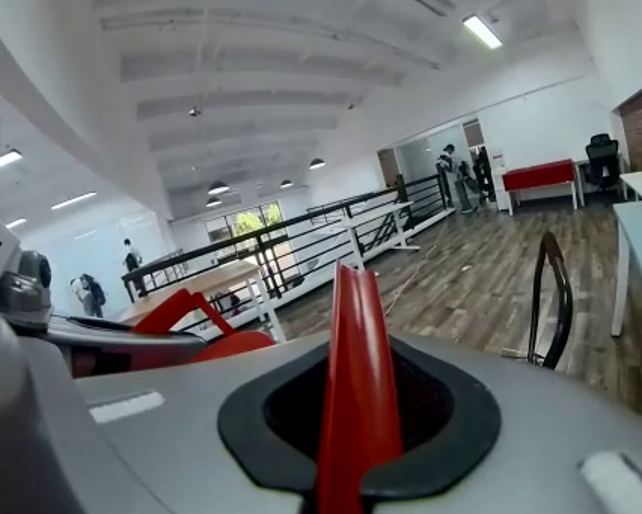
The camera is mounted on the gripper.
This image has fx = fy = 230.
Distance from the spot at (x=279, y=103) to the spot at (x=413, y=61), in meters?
2.94 m

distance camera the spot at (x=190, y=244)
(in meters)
5.78 m

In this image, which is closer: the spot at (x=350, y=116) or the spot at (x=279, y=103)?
the spot at (x=279, y=103)

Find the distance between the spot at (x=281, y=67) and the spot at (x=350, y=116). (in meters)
3.05 m

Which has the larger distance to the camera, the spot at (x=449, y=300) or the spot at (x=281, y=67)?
the spot at (x=281, y=67)

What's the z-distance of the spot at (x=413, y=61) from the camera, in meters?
3.03 m

